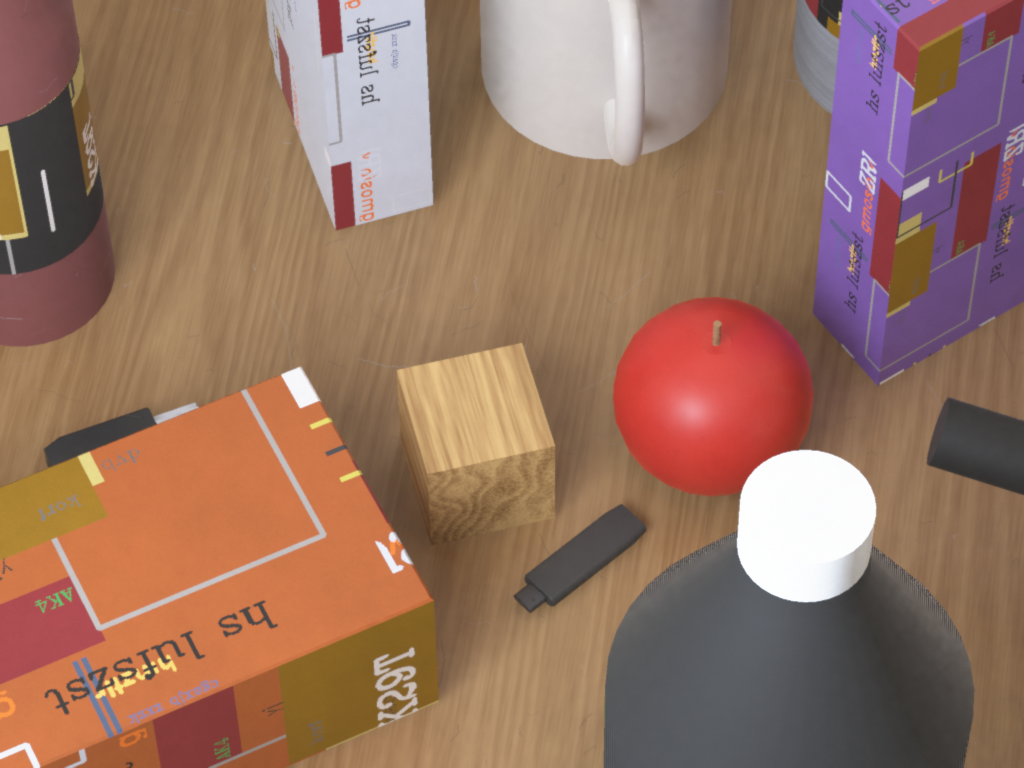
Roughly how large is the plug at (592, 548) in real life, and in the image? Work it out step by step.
Physical span ≈ 4.8 cm
Endpoints: (521, 605), (634, 516)
Apparent span = √((634 − 521)² + (605 − 516)²) = 144 px
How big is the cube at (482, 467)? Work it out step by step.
Physical span ≈ 5.7 cm
Endpoints: (458, 357), (497, 530)
Apparent span = √((497 − 458)² + (530 − 357)²) = 177 px
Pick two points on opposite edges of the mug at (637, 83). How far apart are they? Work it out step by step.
Physical span ≈ 8.3 cm
Endpoints: (484, 83), (724, 83)
Apparent span = 724 − 484 = 240 px
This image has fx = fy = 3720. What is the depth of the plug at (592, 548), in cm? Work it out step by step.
Distance = focal length × physical span / apparent span = 3720 × 4.8 / 144 = 124.0 cm
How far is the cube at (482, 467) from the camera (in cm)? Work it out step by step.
Distance = focal length × physical span / apparent span = 3720 × 5.7 / 177 = 119.8 cm
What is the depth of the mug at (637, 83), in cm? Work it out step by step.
Distance = focal length × physical span / apparent span = 3720 × 8.3 / 240 = 128.7 cm
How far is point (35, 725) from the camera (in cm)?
108.2
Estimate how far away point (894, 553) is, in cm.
118.5
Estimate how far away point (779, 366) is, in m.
1.162
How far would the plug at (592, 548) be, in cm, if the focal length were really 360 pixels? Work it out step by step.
Distance = focal length × physical span / apparent span = 360 × 4.8 / 144 = 12.0 cm
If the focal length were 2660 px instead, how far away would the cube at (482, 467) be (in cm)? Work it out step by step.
Distance = focal length × physical span / apparent span = 2660 × 5.7 / 177 = 85.7 cm
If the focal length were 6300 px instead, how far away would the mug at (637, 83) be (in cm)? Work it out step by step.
Distance = focal length × physical span / apparent span = 6300 × 8.3 / 240 = 217.9 cm
